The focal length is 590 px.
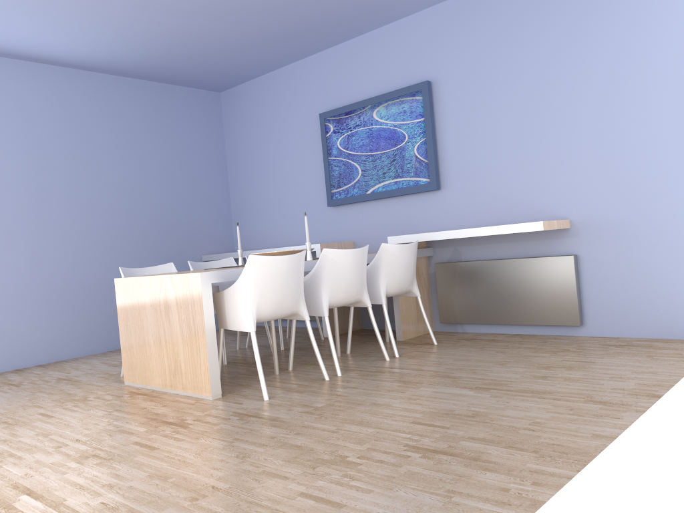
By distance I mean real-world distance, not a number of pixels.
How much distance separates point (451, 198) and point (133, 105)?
11.1 ft

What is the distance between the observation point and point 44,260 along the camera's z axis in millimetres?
5292

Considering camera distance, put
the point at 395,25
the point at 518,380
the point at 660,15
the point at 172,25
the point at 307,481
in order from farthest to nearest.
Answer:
1. the point at 395,25
2. the point at 172,25
3. the point at 660,15
4. the point at 518,380
5. the point at 307,481

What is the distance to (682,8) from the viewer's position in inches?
145

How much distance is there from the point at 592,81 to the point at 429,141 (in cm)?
132

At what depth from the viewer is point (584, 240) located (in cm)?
418

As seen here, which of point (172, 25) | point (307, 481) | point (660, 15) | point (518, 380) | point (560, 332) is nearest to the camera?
point (307, 481)

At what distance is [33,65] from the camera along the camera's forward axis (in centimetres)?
532

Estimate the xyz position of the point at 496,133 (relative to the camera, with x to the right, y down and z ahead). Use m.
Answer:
(1.19, -0.95, 4.57)

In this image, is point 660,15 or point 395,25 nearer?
point 660,15

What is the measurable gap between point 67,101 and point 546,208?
4371 mm

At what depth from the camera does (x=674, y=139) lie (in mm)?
3759

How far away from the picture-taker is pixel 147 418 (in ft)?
10.0

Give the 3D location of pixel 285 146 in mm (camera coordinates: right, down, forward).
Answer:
(-588, -1144, 6168)

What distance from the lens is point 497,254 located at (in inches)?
183

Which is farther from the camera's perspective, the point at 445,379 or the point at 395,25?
the point at 395,25

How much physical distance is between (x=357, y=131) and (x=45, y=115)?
283 centimetres

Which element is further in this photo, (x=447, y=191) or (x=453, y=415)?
(x=447, y=191)

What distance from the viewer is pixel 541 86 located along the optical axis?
4312 millimetres

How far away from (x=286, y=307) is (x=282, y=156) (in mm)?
3078

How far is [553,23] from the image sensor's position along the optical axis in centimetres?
422

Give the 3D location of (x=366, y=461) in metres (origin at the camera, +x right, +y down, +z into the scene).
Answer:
(0.09, 0.75, 2.16)

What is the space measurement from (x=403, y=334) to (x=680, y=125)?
95.4 inches
